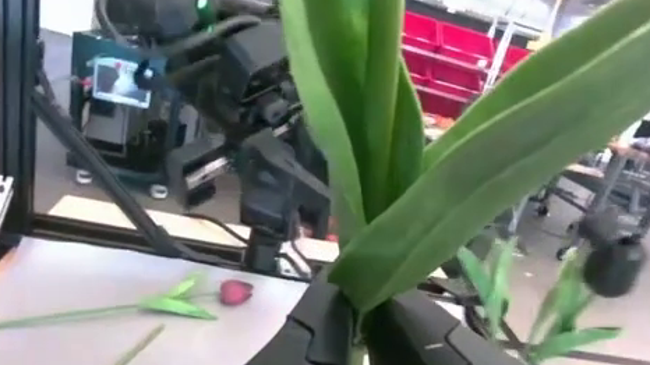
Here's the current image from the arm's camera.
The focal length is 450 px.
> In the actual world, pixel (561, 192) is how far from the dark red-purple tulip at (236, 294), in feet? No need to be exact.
14ft
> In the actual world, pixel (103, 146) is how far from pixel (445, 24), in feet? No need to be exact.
10ft
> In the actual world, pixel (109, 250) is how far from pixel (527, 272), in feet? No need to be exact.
10ft
